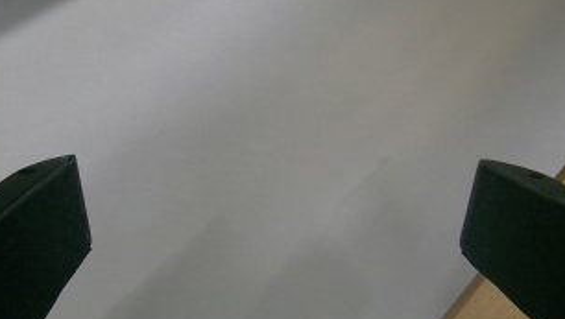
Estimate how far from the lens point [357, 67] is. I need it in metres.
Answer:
0.172
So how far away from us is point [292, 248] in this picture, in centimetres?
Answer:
12.9
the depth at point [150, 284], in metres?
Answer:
0.120
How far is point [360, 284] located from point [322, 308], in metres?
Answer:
0.014
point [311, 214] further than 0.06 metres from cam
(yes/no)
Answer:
yes
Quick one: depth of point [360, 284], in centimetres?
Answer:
12.4
